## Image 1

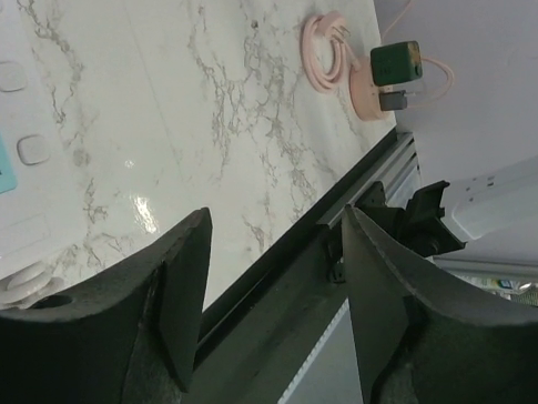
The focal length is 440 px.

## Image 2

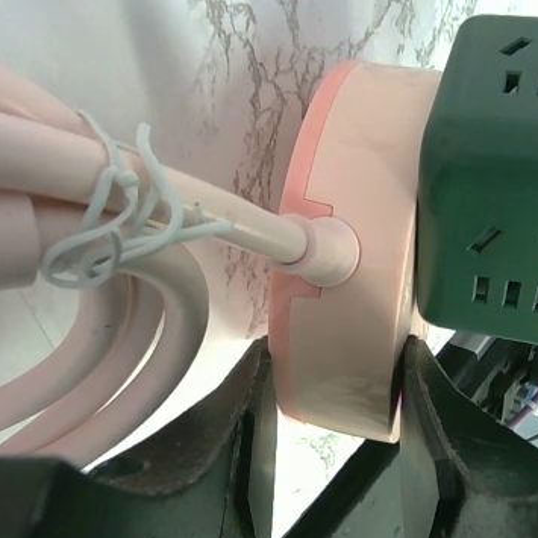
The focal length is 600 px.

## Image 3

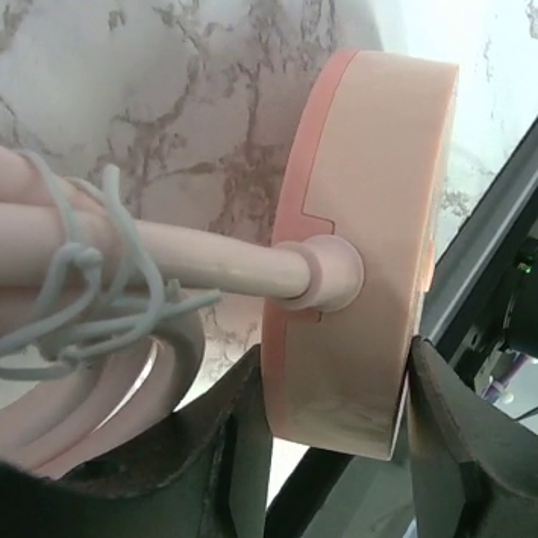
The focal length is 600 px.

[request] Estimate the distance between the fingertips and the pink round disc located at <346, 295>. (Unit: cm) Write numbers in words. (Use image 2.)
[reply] Three centimetres.
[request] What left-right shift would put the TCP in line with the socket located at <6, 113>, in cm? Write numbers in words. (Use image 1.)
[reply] Left: fifteen centimetres.
